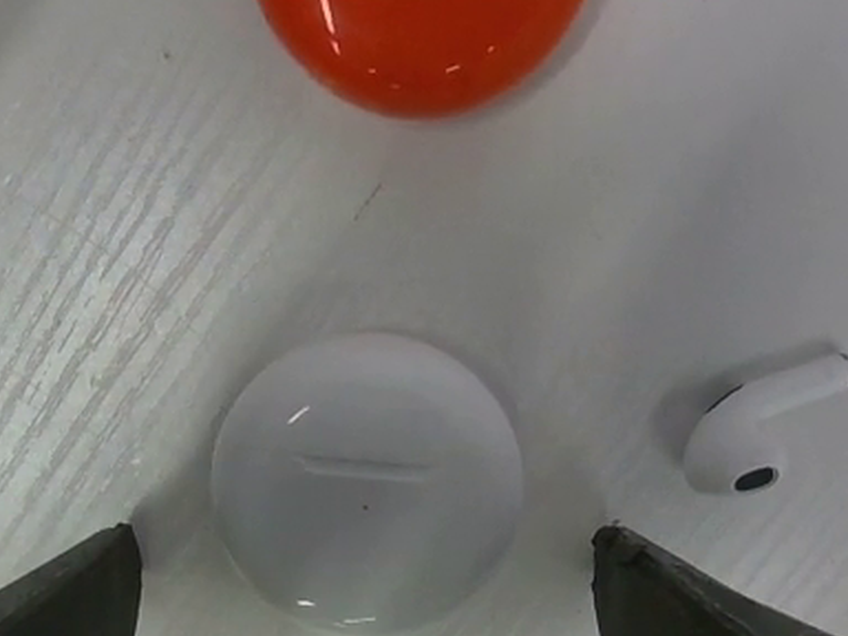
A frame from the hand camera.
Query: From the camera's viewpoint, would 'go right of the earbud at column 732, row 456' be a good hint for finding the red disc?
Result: No
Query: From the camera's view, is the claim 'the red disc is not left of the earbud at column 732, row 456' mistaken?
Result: Yes
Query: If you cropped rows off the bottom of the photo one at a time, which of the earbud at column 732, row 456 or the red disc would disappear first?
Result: The earbud
